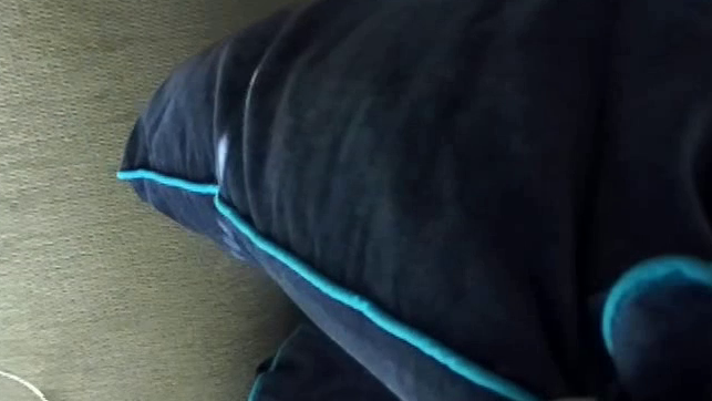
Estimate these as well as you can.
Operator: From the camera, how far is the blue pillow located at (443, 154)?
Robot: 7.1 in
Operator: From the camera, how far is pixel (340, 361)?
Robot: 22.6 in
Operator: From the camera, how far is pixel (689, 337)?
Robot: 5.2 in
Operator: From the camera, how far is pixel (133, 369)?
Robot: 25.0 in
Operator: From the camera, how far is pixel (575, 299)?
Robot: 6.1 in
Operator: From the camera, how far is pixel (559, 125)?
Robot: 6.8 in
